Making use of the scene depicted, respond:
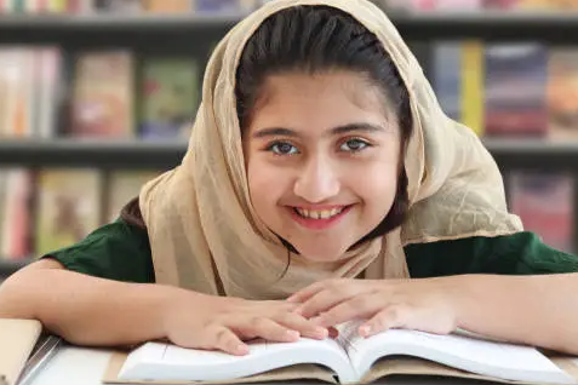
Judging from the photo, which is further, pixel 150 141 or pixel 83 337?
pixel 150 141

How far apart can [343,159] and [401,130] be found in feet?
0.38

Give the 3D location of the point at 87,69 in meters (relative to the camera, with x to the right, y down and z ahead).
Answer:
(-0.63, -0.38, 2.55)

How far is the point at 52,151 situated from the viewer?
270 cm

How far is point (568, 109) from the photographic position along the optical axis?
2419 mm

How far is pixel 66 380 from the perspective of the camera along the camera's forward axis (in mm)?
802

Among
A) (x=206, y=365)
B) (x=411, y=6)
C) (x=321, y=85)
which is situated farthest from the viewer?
(x=411, y=6)

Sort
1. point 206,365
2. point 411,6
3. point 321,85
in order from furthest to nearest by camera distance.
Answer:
point 411,6 → point 321,85 → point 206,365

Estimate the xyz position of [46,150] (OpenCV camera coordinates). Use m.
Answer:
(-0.80, -0.14, 2.70)

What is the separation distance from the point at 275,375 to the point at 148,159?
2.00m

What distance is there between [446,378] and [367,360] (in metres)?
0.09

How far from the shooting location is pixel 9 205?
2557mm

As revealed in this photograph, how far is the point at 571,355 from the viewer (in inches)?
37.0

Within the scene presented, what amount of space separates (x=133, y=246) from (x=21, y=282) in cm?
19

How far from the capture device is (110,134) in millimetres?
2518

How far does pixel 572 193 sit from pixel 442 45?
0.61m

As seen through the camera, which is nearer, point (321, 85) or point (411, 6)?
point (321, 85)

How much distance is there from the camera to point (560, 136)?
2.41 meters

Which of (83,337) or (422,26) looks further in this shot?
(422,26)

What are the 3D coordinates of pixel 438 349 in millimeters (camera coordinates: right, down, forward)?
(142, 150, 780)

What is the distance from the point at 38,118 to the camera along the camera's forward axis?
8.19 ft

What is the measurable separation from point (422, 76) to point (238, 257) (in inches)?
13.7

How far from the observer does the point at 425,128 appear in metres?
1.04
